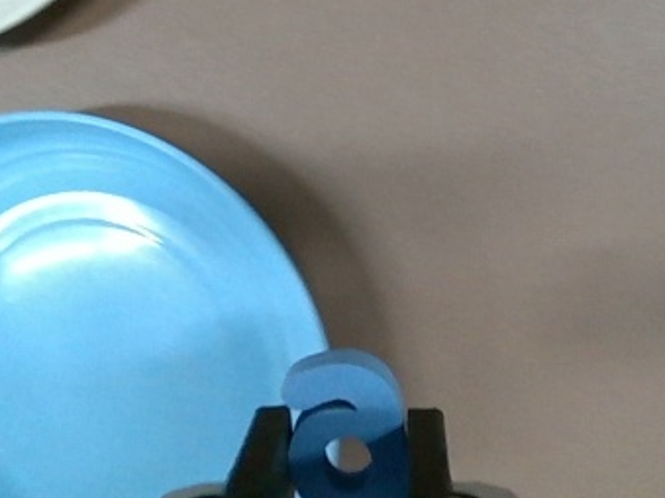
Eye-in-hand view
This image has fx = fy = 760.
the point at (416, 414) depth from viewpoint (centimetres) = 15.6
the point at (648, 148) depth value (centimetres) = 23.2
depth reading for the point at (389, 342) (centimetres) = 26.6
depth reading for the point at (454, 20) (centimetres) = 23.9
depth of the point at (199, 212) (centimetres) = 26.5
the point at (548, 383) z-depth (centimetres) = 25.5
